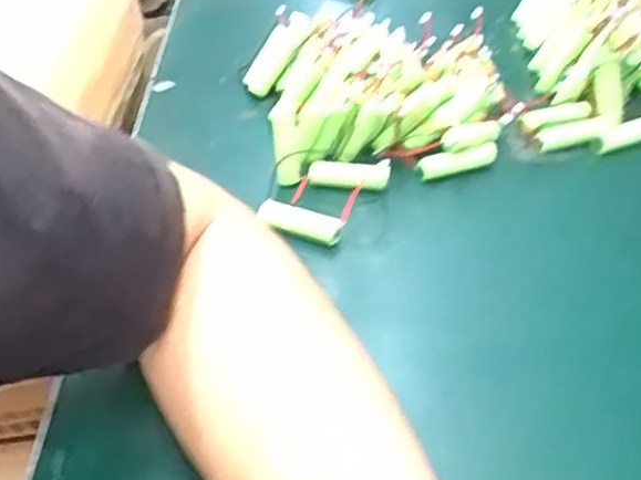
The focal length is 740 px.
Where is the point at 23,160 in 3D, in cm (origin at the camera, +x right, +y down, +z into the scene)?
(-9.9, -2.7, 24.2)

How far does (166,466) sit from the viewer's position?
328 millimetres

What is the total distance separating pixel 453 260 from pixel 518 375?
0.241 ft

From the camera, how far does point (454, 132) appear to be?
1.601 feet

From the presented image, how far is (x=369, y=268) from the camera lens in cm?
42.1

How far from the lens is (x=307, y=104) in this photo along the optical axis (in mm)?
510

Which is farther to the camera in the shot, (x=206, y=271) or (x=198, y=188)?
(x=198, y=188)

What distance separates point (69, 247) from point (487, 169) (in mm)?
312

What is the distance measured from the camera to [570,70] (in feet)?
1.825

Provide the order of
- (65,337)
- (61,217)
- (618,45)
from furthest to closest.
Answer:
(618,45), (65,337), (61,217)

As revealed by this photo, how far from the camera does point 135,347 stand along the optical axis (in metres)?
0.304

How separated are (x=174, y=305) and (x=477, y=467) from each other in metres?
0.181

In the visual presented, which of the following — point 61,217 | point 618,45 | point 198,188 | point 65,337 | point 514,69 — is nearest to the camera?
point 61,217

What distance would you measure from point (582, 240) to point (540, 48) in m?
0.245

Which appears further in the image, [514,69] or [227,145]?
[514,69]

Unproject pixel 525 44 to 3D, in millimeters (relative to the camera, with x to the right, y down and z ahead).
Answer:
(176, -168, 646)

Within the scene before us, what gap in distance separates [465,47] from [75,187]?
36.8 centimetres

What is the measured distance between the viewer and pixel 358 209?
451 millimetres

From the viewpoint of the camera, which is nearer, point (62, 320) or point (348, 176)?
point (62, 320)

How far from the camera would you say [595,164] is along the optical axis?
49.8 cm

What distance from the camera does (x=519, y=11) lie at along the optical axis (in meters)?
0.678

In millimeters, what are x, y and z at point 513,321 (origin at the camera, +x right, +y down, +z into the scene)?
(104, 44, 403)

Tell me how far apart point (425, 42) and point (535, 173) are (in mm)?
140
